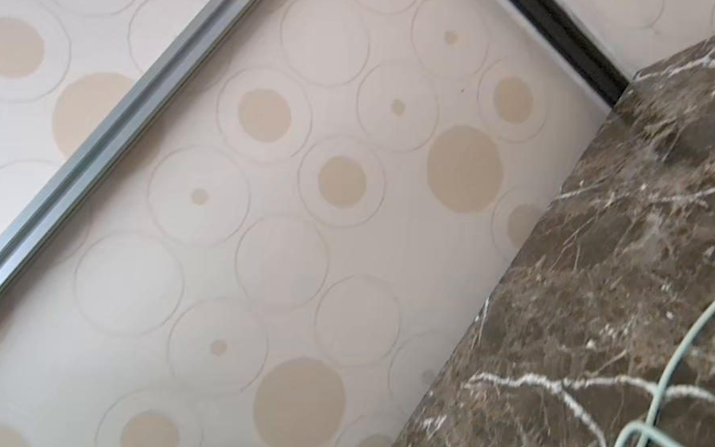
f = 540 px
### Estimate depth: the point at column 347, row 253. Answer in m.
Relative to the camera, the point at column 347, row 253 sits at a depth of 0.658 m.

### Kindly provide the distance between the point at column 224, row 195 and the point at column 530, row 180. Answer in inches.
The point at column 224, row 195 and the point at column 530, row 180 sit about 15.0 in from each other.

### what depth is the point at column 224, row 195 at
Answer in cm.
From the lens, the point at column 224, row 195 is about 64.1 cm away.

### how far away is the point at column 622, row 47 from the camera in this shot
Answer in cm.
The point at column 622, row 47 lies at roughly 64.9 cm from the camera.

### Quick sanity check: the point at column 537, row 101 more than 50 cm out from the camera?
yes

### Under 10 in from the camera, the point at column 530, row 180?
no

